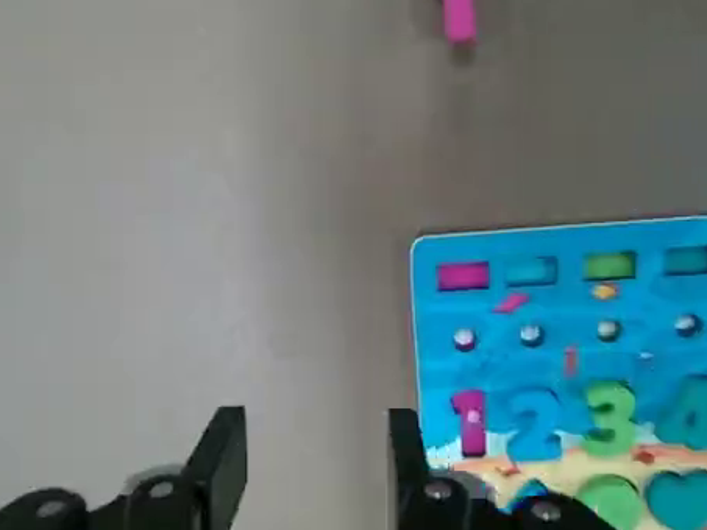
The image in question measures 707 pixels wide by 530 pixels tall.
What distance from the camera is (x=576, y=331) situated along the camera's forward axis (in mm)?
300

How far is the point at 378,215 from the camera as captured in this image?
0.293 metres

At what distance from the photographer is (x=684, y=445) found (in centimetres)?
31.1

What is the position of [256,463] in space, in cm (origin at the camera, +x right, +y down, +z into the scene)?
(-5.2, 10.6, 32.6)

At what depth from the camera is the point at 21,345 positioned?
1.029ft

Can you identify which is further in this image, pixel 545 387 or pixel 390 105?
pixel 545 387

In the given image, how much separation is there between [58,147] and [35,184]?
0.074ft

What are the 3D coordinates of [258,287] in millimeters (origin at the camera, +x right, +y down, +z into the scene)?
(-47, 11, 303)

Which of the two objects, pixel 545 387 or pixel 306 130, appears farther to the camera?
pixel 545 387

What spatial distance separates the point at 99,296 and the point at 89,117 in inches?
3.51

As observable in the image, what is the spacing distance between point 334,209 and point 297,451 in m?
0.131

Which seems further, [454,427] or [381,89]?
[454,427]

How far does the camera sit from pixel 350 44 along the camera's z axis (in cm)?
27.5

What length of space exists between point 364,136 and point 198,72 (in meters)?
0.083

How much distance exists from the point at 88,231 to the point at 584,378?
0.846 ft

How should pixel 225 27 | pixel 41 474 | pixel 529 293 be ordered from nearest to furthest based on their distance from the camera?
pixel 225 27 < pixel 529 293 < pixel 41 474

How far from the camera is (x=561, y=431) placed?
0.311m

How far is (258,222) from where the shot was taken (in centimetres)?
29.5

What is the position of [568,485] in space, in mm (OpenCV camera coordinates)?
(112, 115, 319)

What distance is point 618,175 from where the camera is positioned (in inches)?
11.24

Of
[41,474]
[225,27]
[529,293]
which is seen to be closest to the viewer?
[225,27]

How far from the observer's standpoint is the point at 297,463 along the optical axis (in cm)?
32.5

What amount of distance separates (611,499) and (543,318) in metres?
0.104
